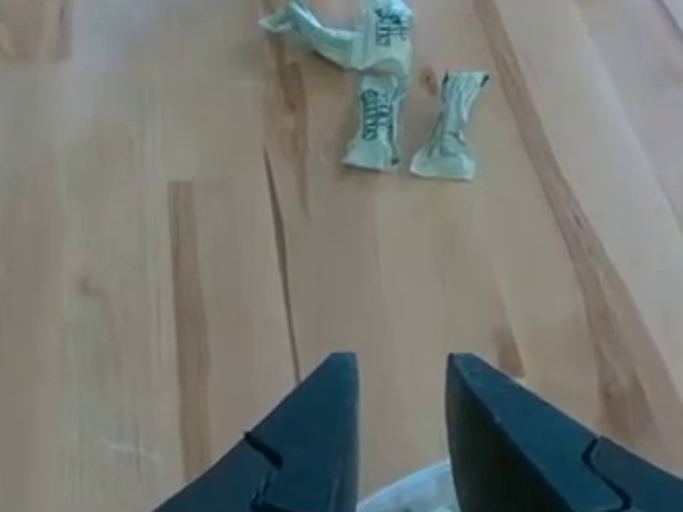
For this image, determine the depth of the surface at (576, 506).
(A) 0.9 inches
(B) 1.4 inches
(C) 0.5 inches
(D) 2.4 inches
D
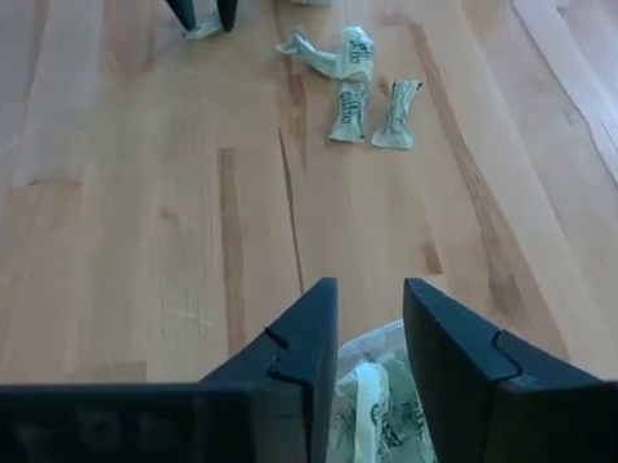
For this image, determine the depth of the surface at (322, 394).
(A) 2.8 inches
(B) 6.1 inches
A
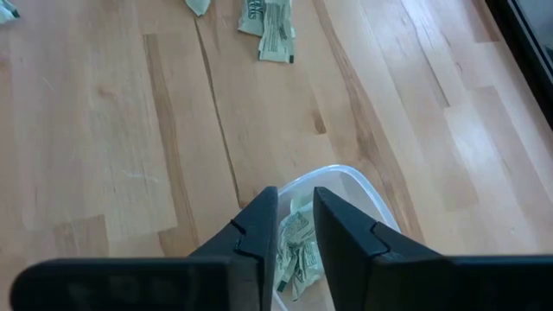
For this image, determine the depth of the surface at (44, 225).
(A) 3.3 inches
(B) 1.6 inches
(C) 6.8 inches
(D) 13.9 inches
C
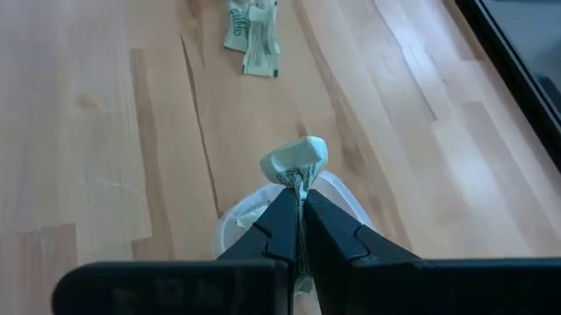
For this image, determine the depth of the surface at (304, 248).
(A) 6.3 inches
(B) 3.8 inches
B
